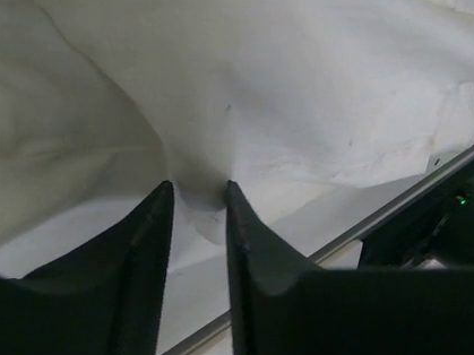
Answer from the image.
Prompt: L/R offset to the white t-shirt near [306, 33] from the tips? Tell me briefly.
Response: Approximately 1.5 in right.

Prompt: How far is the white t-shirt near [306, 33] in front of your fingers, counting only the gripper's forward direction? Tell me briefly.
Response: 1.8 in from the fingertips.

